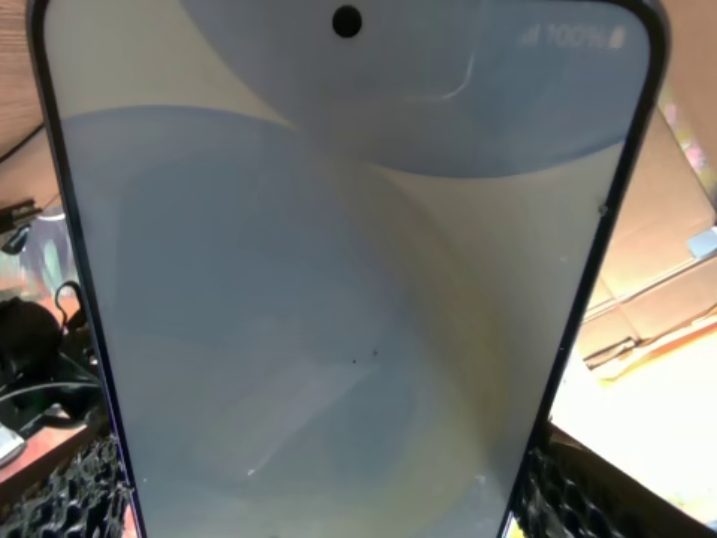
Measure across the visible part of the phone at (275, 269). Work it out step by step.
Actual size ≈ 7.4 cm
Endpoints: (78, 269), (598, 269)
Size in the image = 598 - 78 = 520 px
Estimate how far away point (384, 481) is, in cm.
8.8
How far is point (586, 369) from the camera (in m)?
1.004
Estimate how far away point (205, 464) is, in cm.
8.6
